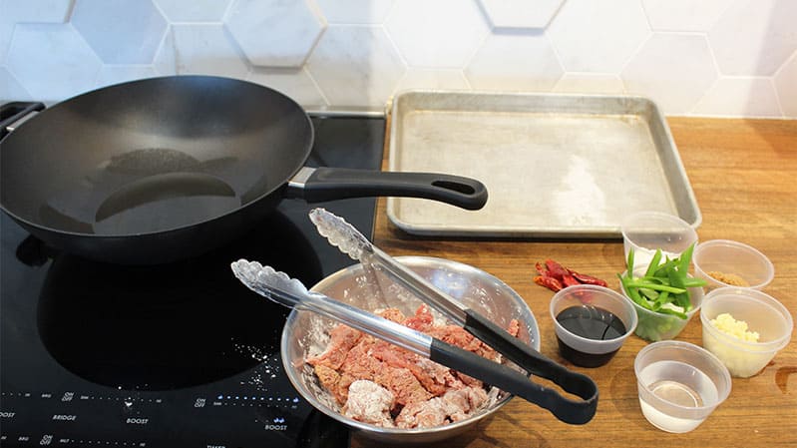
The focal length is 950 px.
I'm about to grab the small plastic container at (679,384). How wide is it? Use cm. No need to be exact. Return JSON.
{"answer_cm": 7}
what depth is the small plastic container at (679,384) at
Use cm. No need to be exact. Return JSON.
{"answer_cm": 75}
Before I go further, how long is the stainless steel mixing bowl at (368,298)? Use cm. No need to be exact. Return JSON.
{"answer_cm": 20}
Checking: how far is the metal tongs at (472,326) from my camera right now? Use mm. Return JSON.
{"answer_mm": 710}
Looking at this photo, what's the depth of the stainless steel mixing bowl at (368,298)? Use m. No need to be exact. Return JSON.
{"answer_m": 0.79}
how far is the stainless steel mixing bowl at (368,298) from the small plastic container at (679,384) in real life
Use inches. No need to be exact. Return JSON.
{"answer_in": 10}
